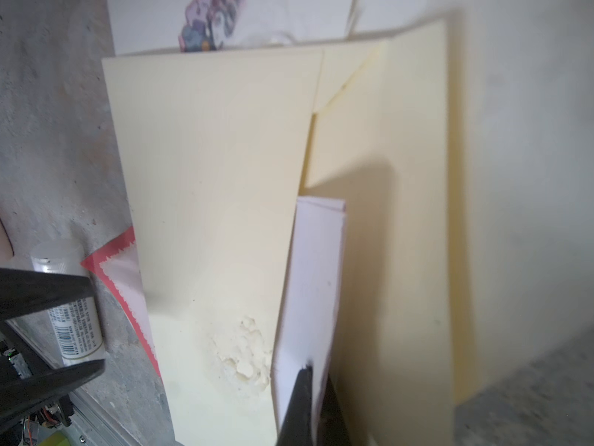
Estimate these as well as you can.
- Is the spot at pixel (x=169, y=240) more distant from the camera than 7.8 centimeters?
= Yes
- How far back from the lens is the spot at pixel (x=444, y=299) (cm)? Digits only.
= 6.7
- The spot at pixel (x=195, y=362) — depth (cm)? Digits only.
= 13.5
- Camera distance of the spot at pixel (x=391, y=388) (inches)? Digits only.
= 3.2
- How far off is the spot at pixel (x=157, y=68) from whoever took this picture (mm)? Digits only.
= 101
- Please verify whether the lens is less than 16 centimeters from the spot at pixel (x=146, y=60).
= Yes
